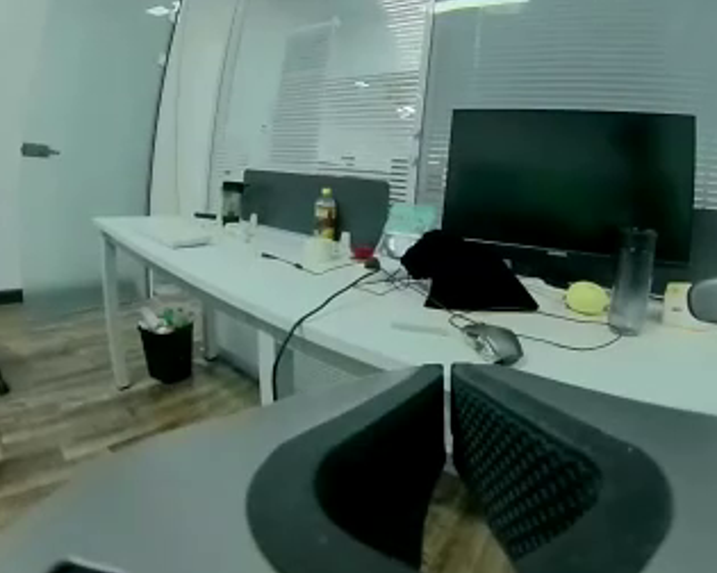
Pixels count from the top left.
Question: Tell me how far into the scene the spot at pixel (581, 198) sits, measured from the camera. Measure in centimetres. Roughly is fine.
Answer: ~66 cm.

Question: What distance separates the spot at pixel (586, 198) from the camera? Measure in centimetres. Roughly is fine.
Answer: ~65 cm.

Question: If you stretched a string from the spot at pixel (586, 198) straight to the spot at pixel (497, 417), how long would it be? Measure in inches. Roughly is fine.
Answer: ~30 in.

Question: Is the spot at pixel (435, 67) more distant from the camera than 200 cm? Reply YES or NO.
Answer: NO.

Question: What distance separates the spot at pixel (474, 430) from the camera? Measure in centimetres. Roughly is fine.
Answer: ~10 cm.

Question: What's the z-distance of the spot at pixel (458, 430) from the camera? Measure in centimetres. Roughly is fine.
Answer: ~11 cm.

